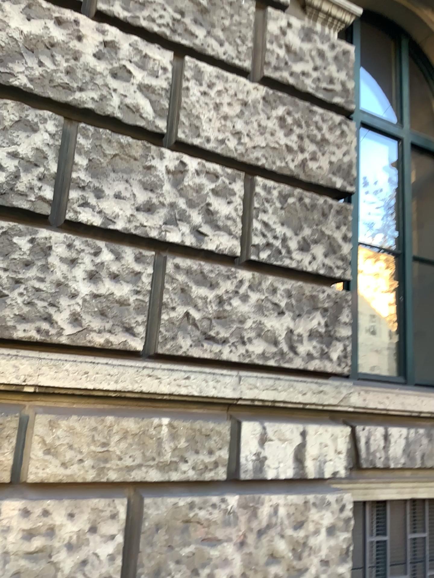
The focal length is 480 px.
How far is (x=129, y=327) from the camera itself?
2.01 m

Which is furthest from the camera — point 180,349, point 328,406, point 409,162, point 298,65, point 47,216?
point 409,162

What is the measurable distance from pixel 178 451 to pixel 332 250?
1.33 meters

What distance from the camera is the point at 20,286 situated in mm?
1829

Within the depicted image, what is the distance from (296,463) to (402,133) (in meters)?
2.92

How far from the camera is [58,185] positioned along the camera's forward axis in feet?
6.49

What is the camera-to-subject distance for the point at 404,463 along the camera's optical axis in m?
2.99

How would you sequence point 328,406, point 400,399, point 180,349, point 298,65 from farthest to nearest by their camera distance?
1. point 400,399
2. point 298,65
3. point 328,406
4. point 180,349

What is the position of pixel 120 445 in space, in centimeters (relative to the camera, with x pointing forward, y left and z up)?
(190, 38, -64)

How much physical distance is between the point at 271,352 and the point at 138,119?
126 cm

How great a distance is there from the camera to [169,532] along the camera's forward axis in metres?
1.94

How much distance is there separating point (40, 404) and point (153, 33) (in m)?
1.77

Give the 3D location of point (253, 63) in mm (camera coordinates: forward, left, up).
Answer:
(2604, -201, 1193)

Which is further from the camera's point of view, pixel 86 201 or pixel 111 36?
pixel 111 36

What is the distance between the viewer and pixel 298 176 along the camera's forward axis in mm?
2586

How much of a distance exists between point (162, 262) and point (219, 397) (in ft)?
2.16

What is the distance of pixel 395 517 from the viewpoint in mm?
3150

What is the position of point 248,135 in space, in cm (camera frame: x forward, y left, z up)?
(248, -17, 76)

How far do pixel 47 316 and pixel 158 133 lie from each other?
3.24 ft

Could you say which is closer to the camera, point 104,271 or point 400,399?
point 104,271

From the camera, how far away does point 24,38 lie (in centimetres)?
200

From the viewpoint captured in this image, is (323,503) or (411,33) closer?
(323,503)

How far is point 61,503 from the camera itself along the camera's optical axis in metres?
1.77
